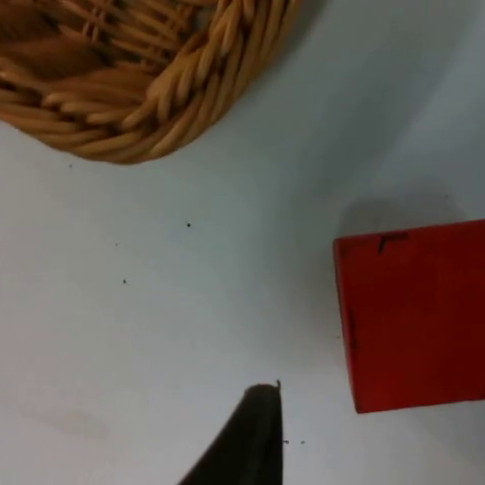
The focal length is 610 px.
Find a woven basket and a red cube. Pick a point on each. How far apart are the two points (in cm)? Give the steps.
Woven basket: at (137, 90), depth ≈ 17.8 cm
Red cube: at (435, 312), depth ≈ 16.6 cm
Offset across the image ≈ 10.4 cm
Depth offset = 17.8 - 16.6 = 1.2 cm
Distance = √(offset across the image² + depth offset²) = √(10.4² + 1.2²) = 10.5 cm
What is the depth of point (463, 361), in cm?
16.6
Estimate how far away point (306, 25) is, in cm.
21.9
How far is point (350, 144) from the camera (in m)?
0.218
